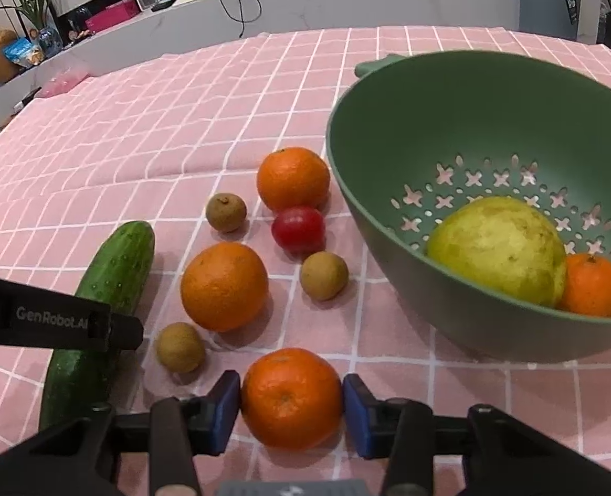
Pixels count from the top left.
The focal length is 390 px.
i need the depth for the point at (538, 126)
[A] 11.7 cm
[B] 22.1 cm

B

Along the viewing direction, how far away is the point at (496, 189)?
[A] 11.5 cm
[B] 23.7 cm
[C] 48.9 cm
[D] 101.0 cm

B

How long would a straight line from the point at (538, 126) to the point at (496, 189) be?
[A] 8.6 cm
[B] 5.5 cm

B

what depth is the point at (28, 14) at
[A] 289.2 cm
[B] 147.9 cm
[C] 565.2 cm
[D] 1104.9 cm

B

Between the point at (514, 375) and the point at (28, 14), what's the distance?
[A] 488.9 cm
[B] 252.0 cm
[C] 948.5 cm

B

